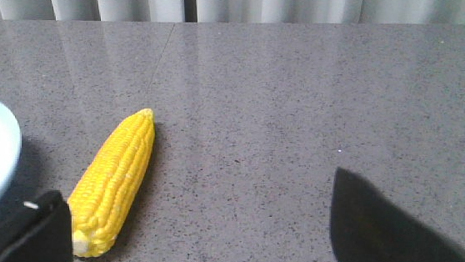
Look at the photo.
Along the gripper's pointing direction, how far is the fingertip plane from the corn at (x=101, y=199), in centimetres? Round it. 17 cm
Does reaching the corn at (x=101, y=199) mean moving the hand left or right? left
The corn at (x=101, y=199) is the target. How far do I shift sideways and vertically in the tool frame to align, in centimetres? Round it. left: 8 cm, then down: 11 cm
